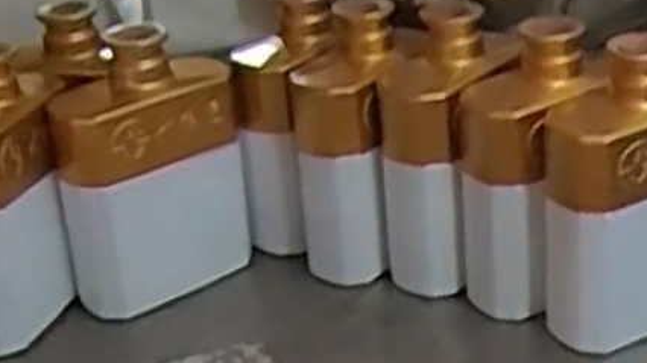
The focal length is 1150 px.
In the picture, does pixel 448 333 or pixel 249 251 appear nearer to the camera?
pixel 448 333

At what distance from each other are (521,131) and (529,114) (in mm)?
11

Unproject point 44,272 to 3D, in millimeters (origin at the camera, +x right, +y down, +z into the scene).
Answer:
(-174, 57, 730)

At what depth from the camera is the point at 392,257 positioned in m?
0.685

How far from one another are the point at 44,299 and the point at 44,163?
0.101m

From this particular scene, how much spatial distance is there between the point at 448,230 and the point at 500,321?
0.061 meters

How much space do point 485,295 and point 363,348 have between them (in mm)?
77

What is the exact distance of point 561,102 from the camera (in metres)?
0.611

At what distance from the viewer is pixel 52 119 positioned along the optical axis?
26.73 inches

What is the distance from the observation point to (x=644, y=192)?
0.585m

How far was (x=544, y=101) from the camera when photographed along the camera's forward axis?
61.9 cm

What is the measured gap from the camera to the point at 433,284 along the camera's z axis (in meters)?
0.682

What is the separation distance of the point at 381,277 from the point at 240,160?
11.2cm

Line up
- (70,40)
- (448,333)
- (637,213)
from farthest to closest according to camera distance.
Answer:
(70,40), (448,333), (637,213)

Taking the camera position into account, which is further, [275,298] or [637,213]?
[275,298]

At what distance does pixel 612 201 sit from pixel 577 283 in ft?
0.162

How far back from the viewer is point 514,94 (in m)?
0.626

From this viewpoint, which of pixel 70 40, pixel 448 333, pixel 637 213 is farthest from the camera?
pixel 70 40

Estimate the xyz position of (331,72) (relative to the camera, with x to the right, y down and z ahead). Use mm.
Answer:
(5, -64, 671)

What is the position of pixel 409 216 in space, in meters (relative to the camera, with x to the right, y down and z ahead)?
(0.050, 0.020, 0.670)

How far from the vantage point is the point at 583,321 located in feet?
1.999

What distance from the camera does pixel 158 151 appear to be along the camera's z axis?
0.694m

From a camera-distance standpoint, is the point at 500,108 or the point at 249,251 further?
the point at 249,251
